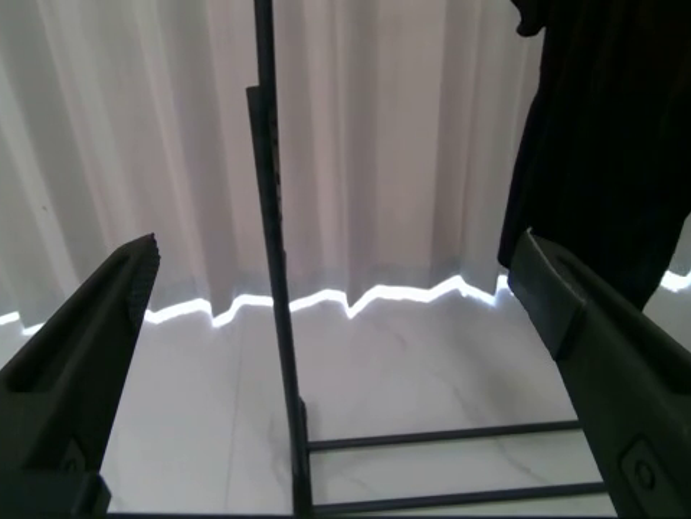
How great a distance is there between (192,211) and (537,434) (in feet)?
3.303

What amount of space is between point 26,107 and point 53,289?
54.0cm

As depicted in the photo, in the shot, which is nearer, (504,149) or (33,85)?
(33,85)

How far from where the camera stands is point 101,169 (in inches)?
47.53

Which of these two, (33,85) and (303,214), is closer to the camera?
(33,85)

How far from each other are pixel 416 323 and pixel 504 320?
23.8 centimetres

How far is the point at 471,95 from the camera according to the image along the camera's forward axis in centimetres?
126.7

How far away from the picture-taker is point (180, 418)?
1.026m

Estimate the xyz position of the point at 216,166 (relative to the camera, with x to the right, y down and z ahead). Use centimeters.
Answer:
(-35.6, -25.6, 126.0)

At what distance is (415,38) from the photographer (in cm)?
116.2

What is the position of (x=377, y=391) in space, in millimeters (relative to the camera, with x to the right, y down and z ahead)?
(73, 310, 1113)

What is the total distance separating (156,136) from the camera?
118.8cm

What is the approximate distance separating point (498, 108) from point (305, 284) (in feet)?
2.437

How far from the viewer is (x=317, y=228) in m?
1.406

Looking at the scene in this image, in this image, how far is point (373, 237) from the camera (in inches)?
56.91

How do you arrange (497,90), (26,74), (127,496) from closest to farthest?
(127,496), (26,74), (497,90)

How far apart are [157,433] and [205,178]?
66.7 cm

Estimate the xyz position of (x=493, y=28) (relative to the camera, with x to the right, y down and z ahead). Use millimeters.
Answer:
(356, -564, 1176)

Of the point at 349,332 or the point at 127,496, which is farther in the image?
the point at 349,332

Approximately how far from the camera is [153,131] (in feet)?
3.875

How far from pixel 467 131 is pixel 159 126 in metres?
0.830

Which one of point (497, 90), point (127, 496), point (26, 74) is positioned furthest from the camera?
point (497, 90)

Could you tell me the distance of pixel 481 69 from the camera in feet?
4.030
